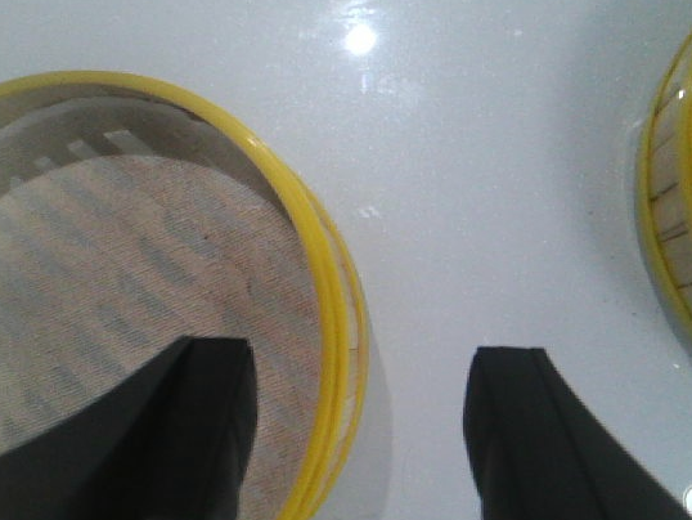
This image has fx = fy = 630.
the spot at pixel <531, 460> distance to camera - 84 mm.
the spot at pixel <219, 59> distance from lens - 315 mm.
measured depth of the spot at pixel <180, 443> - 88 mm.
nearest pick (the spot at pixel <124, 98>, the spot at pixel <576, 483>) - The spot at pixel <576, 483>.
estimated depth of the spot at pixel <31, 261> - 286 mm.
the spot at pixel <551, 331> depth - 271 mm.
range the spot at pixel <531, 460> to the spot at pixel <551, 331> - 198 mm.
